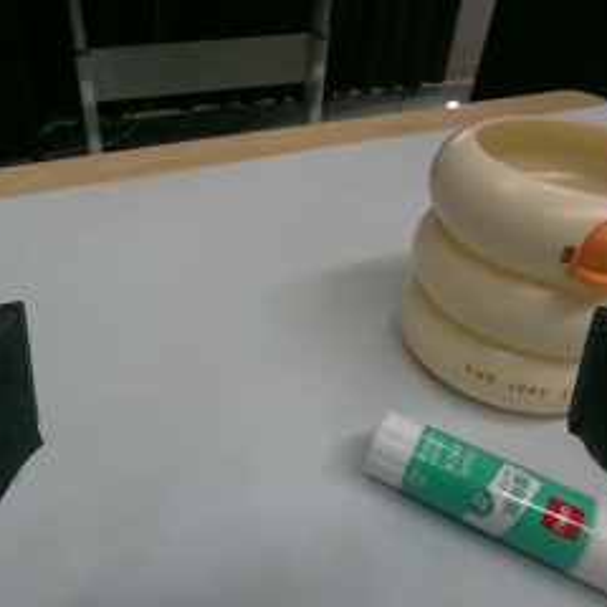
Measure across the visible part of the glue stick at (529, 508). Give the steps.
Physical size ≈ 2.5 cm
Opposite edges: (511, 545), (545, 476)
Size in pixels = √((545 − 511)² + (545 − 476)²) = 77 px
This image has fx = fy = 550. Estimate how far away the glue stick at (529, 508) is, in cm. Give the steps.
Distance = focal length × physical size / size in pixels = 550 × 2.5 / 77 = 17.9 cm
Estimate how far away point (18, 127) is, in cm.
157.2
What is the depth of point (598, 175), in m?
0.240
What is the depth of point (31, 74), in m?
1.491
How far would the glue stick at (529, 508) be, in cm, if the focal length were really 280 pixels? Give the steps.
Distance = focal length × physical size / size in pixels = 280 × 2.5 / 77 = 9.1 cm
